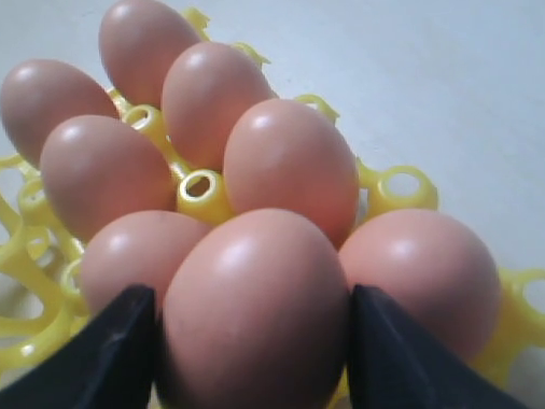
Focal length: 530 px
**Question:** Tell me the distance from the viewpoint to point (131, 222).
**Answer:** In camera coordinates, point (131, 222) has a depth of 5.9 in.

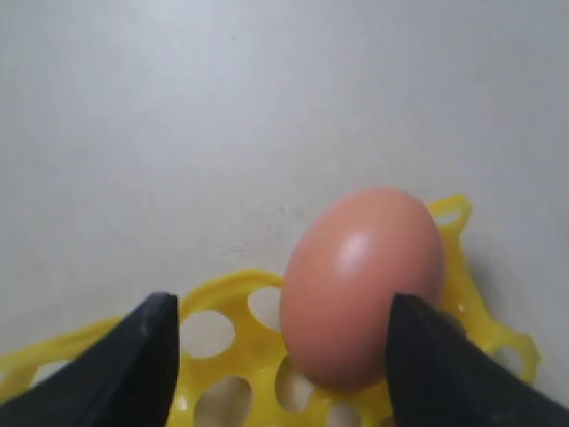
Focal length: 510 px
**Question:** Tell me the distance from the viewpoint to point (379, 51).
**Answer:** In camera coordinates, point (379, 51) has a depth of 8.2 in.

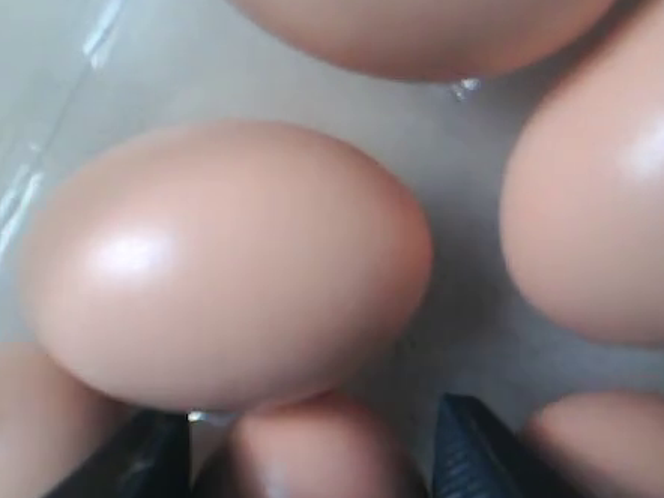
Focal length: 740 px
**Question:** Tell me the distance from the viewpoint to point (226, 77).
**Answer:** In camera coordinates, point (226, 77) has a depth of 5.2 in.

